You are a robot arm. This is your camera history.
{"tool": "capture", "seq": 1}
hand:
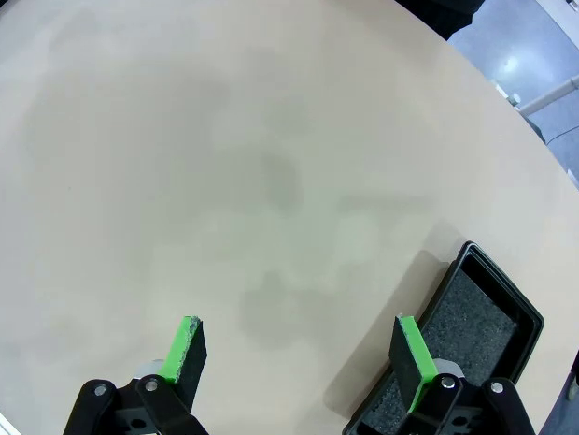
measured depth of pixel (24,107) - 23.3 cm.
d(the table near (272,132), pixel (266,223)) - 7.4 cm.
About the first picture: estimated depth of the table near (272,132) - 26.7 cm.
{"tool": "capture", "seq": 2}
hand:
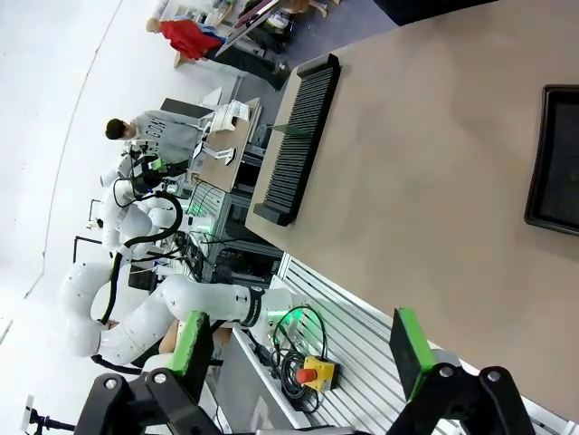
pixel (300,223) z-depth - 81.9 cm.
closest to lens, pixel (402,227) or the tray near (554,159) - The tray near (554,159).
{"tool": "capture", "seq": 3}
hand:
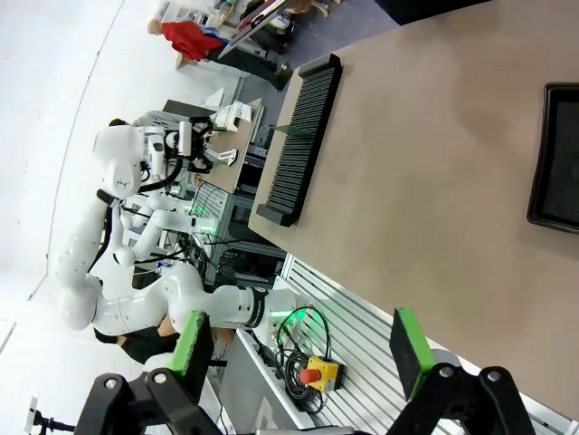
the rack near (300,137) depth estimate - 89.1 cm.
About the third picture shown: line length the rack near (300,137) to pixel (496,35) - 58.9 cm.
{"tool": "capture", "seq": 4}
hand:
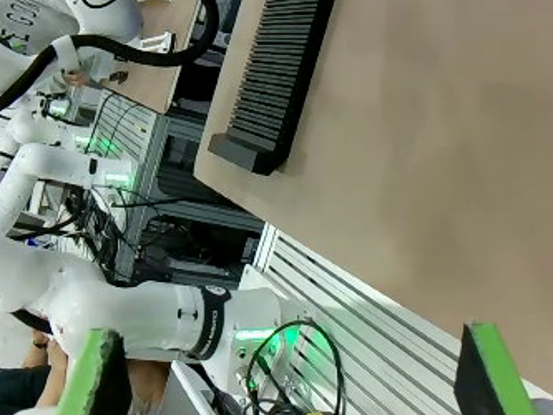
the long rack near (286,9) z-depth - 87.6 cm.
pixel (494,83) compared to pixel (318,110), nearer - Pixel (494,83).
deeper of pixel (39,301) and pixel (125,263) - Pixel (125,263).
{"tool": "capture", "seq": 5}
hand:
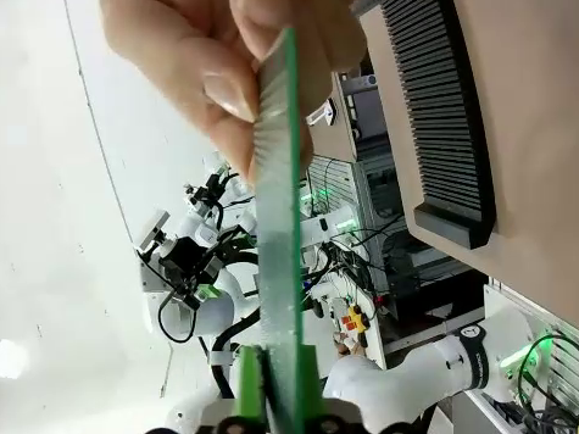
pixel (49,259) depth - 470.2 cm.
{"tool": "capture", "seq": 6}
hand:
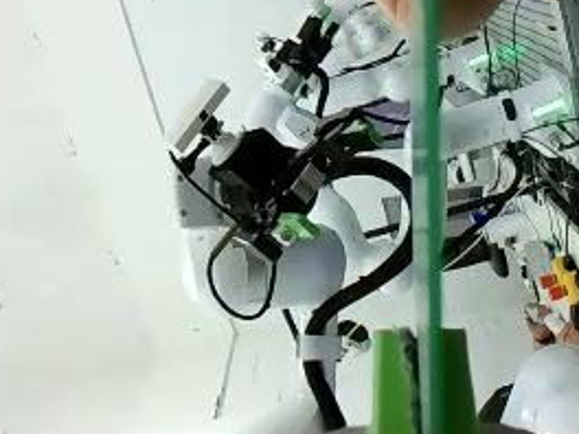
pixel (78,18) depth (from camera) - 495.4 cm.
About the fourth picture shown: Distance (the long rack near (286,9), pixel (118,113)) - 165.4 cm.
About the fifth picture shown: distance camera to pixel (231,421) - 10.1 cm.
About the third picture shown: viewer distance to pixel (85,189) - 442.5 cm.
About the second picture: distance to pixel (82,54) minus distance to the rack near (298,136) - 291.9 cm.
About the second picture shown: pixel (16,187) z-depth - 377.4 cm.
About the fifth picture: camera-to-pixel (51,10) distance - 423.6 cm.
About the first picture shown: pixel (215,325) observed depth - 23.6 cm.
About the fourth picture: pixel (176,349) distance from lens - 96.9 cm.
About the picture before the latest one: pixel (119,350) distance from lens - 516.2 cm.
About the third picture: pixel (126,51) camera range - 415.3 cm.
